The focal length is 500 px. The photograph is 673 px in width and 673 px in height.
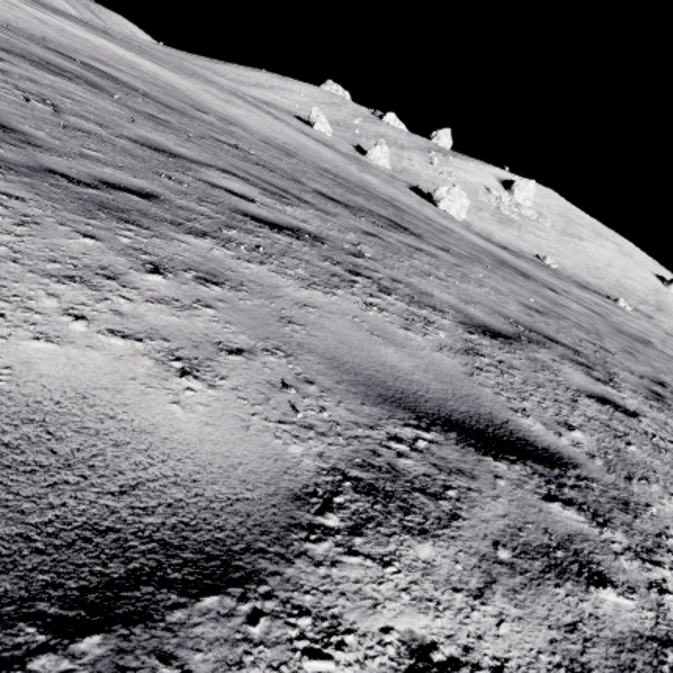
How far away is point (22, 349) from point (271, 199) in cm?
490

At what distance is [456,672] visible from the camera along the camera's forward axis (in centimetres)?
99

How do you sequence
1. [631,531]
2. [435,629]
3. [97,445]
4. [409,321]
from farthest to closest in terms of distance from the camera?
[409,321]
[631,531]
[97,445]
[435,629]

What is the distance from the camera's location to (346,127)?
234 ft

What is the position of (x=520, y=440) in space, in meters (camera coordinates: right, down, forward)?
(0.88, 0.50, 2.30)

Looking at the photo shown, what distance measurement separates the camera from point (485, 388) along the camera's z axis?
2825 mm

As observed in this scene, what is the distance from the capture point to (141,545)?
1.00m

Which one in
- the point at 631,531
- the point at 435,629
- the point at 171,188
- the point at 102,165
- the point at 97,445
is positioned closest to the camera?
the point at 435,629

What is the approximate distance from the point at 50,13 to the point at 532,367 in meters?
24.7

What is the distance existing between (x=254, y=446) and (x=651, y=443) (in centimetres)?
317

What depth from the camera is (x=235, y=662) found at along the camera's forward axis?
850 millimetres

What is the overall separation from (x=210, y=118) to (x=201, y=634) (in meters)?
13.6

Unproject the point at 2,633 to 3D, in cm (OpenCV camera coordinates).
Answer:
(-54, 48, 77)

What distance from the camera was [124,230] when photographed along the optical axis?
261 cm

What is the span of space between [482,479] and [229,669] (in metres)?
1.18

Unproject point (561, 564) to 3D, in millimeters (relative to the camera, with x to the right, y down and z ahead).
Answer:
(706, 714, 1465)

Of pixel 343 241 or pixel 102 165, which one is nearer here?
pixel 102 165

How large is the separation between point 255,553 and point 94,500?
0.37 meters

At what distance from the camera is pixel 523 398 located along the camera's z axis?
2.99 m

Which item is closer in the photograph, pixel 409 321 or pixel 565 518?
pixel 565 518

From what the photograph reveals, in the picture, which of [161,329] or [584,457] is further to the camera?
[584,457]

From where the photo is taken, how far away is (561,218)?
221ft

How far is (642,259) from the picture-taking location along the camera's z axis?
2882 inches
